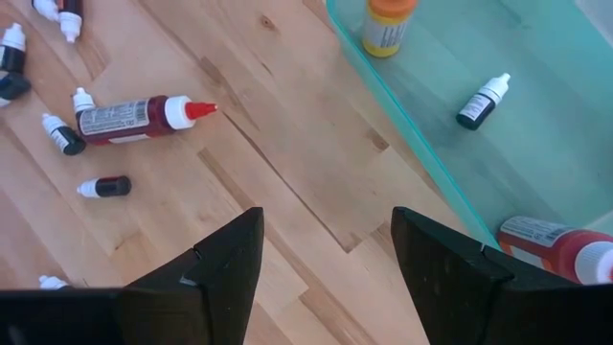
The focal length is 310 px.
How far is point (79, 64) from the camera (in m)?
0.31
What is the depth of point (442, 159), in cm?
25.7
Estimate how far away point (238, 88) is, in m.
0.28
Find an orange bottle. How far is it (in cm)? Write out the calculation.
Position in the image: (384, 41)
Endpoints: (365, 23), (405, 30)
Apparent span = sqrt((405 - 365)^2 + (30 - 23)^2) = 41 px
Actual span ≈ 2.8 cm
Depth = focal length * actual span / apparent span = 310 * 2.8 / 41 = 21.2 cm
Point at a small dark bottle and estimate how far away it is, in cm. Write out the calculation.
Position in the image: (471, 116)
Endpoints: (463, 125), (508, 74)
Apparent span = sqrt((508 - 463)^2 + (125 - 74)^2) = 68 px
Actual span ≈ 5.6 cm
Depth = focal length * actual span / apparent span = 310 * 5.6 / 68 = 25.5 cm
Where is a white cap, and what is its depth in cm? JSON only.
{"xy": [595, 257], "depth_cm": 15.2}
